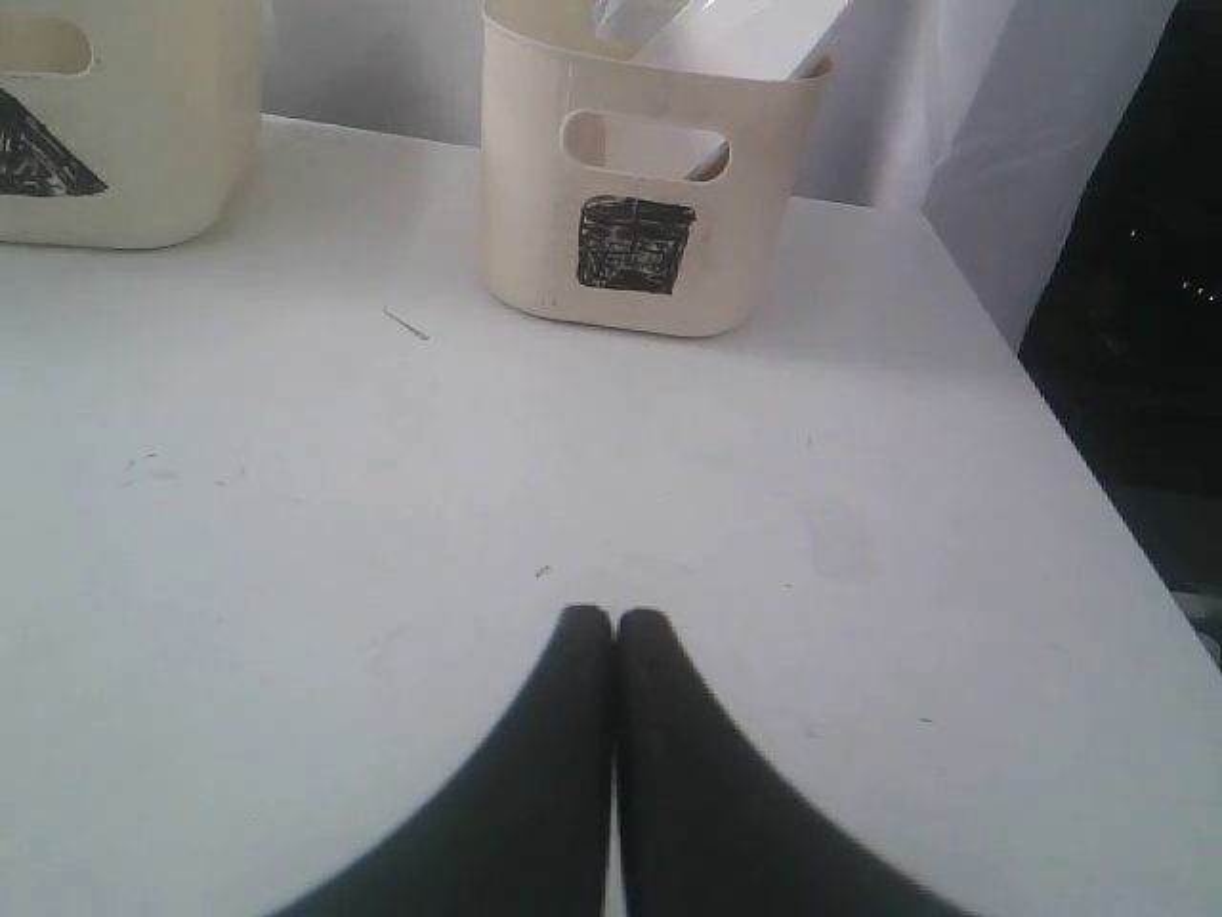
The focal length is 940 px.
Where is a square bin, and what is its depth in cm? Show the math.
Pixel: (642, 213)
Opposite edges: (483, 139), (783, 213)
Size in the image = √((783 − 483)² + (213 − 139)²) = 309 px
True size ≈ 15.0 cm
Distance = focal length × true size / size in the image = 940 × 15.0 / 309 = 45.6 cm
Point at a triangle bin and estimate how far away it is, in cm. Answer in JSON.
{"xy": [113, 134], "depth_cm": 47.3}
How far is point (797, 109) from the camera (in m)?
0.405
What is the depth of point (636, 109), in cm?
40.6
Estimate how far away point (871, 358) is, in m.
0.555
